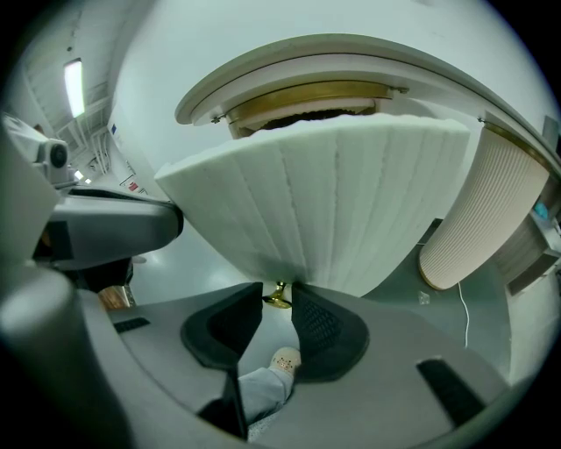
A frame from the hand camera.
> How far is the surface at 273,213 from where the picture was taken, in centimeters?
Roughly 7.8 cm from the viewpoint.
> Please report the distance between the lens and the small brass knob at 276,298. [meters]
Maybe 0.106 m.
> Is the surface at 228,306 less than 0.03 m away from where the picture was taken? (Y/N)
N
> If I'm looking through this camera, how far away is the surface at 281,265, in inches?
It's roughly 3.9 in from the lens.
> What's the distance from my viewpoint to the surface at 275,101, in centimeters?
It's 14.5 cm away.
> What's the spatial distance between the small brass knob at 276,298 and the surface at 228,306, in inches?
About 2.0 in.
